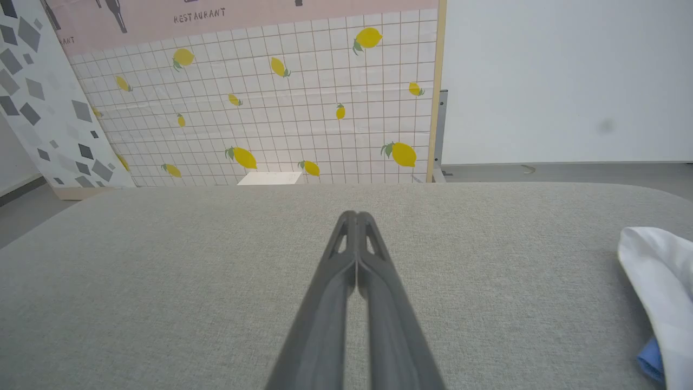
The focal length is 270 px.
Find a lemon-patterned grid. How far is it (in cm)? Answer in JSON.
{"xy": [301, 93], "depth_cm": 86.1}
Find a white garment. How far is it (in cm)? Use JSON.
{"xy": [648, 261], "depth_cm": 21.5}
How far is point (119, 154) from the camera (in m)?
1.103
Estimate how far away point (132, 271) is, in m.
0.296
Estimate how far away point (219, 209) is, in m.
0.398
